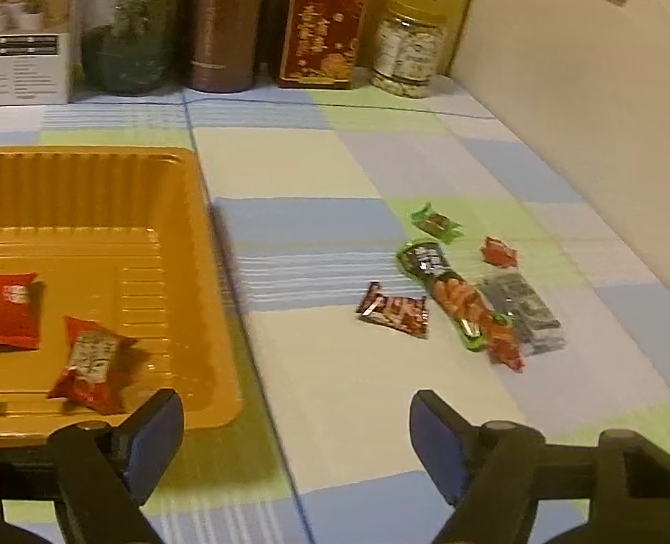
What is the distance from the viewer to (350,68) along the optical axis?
735 millimetres

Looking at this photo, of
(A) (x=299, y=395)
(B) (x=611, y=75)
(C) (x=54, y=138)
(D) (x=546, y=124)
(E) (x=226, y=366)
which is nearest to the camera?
(E) (x=226, y=366)

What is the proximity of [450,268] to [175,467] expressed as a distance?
0.271 meters

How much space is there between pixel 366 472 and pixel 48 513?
18.4 centimetres

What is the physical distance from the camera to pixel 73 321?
316 millimetres

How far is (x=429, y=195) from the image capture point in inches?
22.80

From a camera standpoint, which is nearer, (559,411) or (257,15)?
(559,411)

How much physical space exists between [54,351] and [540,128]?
26.53 inches

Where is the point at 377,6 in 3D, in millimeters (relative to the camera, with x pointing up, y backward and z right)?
(409, -779, 70)

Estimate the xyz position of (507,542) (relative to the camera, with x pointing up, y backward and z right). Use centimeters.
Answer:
(-3.6, -6.4, 2.3)

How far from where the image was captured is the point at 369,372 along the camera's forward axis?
378 millimetres

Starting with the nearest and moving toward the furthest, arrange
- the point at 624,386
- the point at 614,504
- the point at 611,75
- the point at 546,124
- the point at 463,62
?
the point at 614,504 < the point at 624,386 < the point at 611,75 < the point at 546,124 < the point at 463,62

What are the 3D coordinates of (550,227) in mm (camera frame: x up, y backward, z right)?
(50, -584, 243)

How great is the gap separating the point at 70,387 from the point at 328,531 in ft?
0.557

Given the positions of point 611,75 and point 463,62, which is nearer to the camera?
point 611,75

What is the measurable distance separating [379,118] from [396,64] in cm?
11.4

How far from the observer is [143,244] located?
1.416 ft

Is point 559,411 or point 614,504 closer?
point 614,504

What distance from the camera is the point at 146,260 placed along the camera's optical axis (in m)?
0.416

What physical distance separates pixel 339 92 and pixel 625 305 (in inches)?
18.64

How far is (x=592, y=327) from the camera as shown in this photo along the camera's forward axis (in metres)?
0.465

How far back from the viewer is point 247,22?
0.638m

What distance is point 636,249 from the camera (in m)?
0.589
